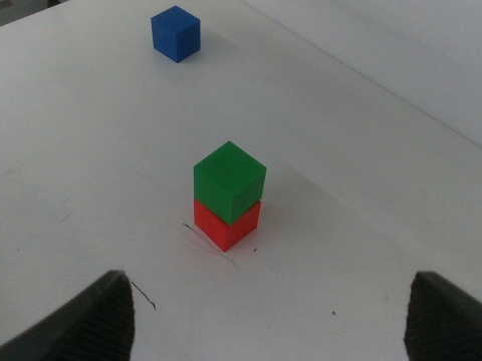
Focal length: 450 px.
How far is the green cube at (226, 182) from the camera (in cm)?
44.3
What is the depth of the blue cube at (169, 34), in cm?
66.1
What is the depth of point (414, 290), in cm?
11.5
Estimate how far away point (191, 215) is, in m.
0.512
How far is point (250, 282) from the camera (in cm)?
46.5
